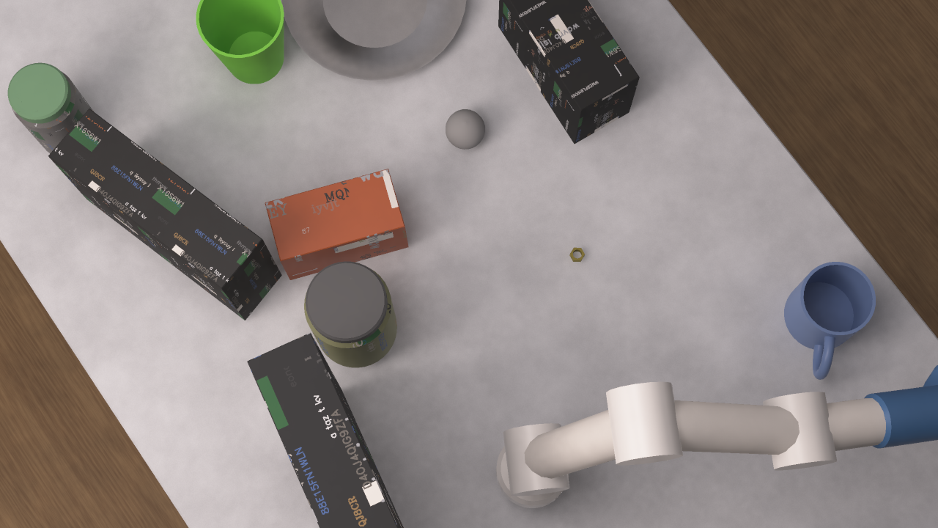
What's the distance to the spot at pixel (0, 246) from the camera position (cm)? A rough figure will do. 237
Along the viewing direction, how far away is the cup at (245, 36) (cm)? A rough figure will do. 155
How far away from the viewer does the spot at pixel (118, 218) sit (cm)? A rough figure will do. 145
